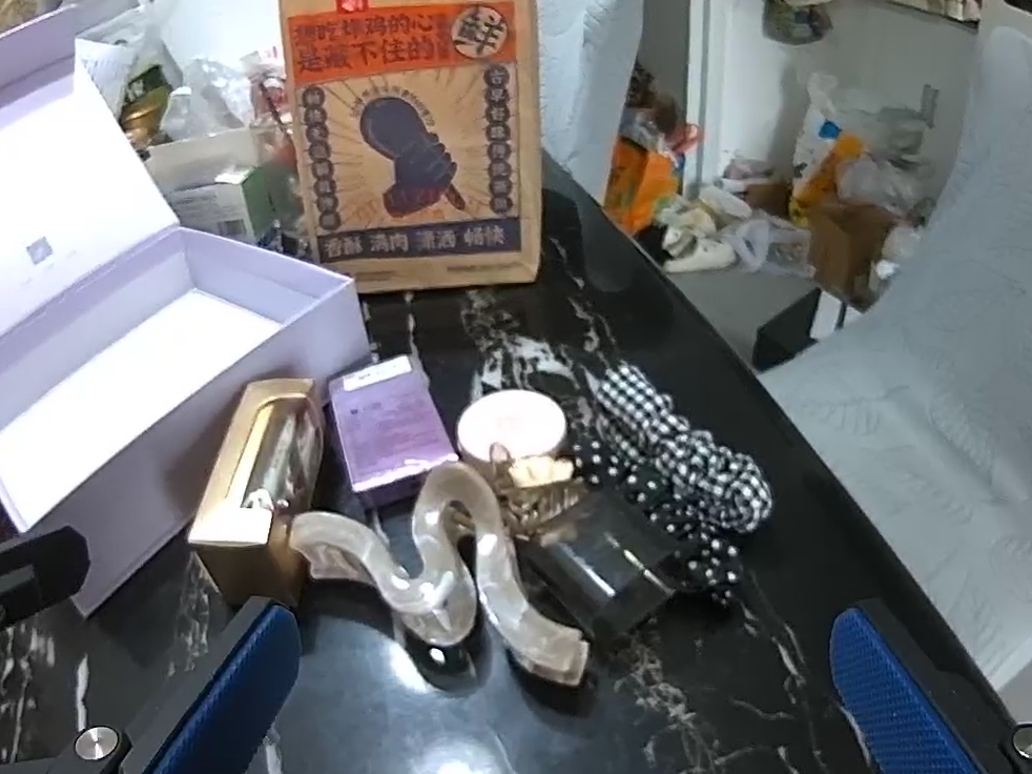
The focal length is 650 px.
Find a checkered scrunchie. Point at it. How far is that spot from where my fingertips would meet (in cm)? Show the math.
Where the fingertips would meet: at (571, 590), depth ~ 12.9 cm
Checkered scrunchie: at (710, 474), depth ~ 25.8 cm
Forward = object depth - fingertip depth = 25.8 - 12.9 = 12.9 cm
Right of the fingertips ~ 5.8 cm
Down from the fingertips ~ -1.1 cm
Total distance = sqrt(forward**2 + right**2 + down**2) = sqrt(12.9**2 + 5.8**2 + (-1.1)**2) = 14.2 cm
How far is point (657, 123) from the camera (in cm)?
206.4
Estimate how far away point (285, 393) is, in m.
0.287
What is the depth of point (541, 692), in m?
0.223
